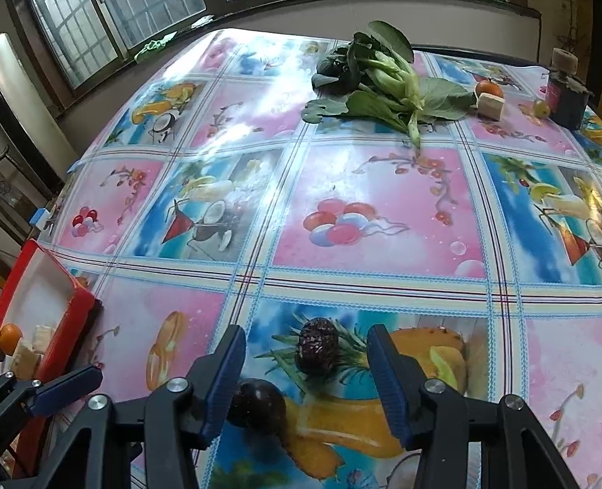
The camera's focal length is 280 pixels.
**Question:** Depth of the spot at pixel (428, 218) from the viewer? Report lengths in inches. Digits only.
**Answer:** 6.5

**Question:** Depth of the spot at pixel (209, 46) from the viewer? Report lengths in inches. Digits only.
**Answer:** 14.5

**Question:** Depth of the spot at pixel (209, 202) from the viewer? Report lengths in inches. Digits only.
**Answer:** 8.8

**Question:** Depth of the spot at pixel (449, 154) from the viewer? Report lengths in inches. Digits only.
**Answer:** 7.8

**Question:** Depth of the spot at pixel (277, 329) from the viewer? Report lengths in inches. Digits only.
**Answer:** 5.7

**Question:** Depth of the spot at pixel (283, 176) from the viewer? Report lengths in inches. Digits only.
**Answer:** 8.7

